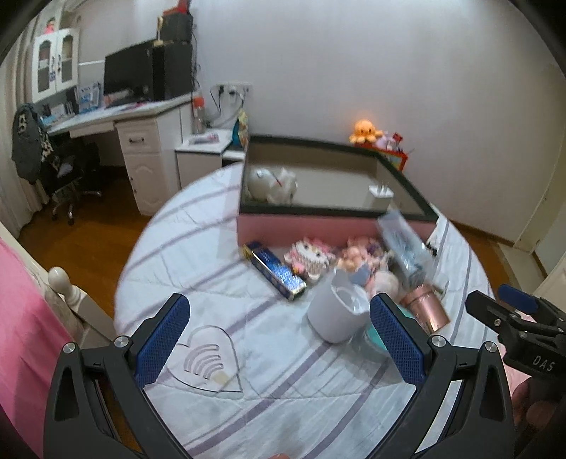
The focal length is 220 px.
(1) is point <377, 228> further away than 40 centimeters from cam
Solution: no
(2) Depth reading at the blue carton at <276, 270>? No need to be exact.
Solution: 22 centimeters
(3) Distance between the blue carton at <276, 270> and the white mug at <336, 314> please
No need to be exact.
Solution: 8 centimeters
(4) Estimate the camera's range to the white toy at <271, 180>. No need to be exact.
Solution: 28 centimeters
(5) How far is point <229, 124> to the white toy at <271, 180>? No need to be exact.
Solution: 131 centimeters
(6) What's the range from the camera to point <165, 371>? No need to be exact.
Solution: 14 centimeters
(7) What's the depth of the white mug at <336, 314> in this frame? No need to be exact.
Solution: 16 centimeters
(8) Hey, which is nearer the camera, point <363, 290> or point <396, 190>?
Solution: point <363, 290>
